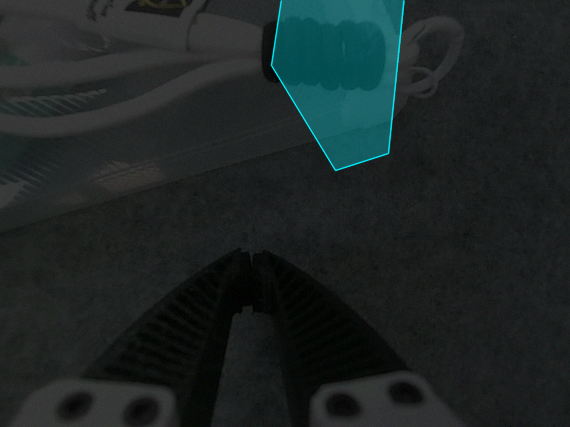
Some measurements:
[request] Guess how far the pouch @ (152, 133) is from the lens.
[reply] 0.143m
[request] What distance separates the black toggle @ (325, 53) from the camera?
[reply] 0.103m
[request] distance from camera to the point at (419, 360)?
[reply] 0.137m
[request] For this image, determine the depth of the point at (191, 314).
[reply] 0.100m
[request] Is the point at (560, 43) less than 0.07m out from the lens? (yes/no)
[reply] no
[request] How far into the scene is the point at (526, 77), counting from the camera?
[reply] 0.153m
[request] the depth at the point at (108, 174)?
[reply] 0.141m
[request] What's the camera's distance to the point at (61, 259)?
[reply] 0.137m
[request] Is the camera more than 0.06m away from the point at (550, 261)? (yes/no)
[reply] yes
